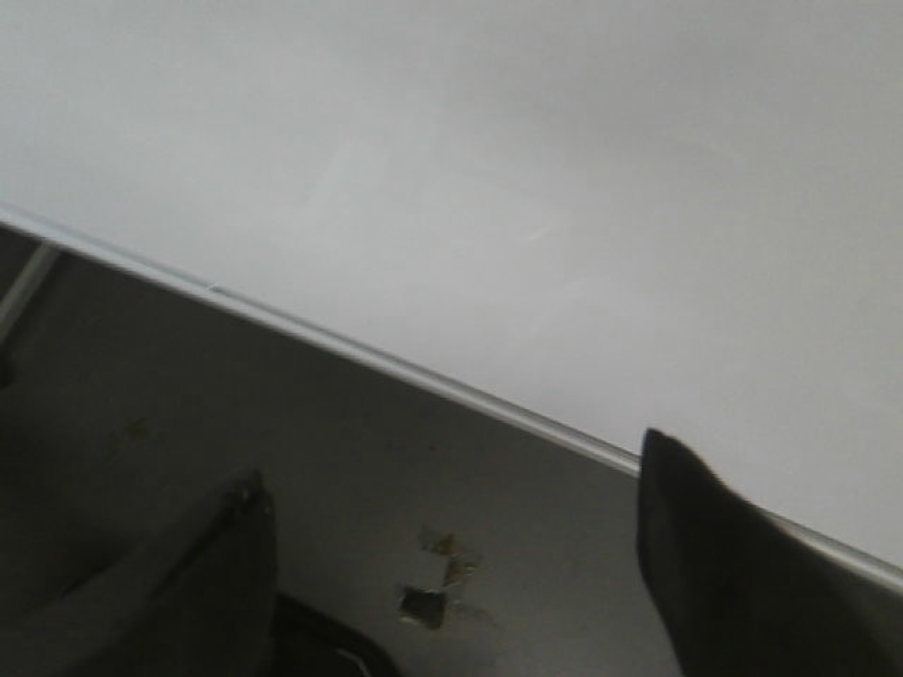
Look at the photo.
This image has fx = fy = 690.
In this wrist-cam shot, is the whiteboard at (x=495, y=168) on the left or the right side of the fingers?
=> Right.
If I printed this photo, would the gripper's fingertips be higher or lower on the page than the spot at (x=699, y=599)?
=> Higher.
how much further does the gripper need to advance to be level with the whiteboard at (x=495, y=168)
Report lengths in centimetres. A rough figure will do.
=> About 25 centimetres.
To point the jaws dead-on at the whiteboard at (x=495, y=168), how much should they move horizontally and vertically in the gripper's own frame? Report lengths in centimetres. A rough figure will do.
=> Right: 2 centimetres and up: 2 centimetres.
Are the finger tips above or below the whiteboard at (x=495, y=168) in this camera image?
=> Below.
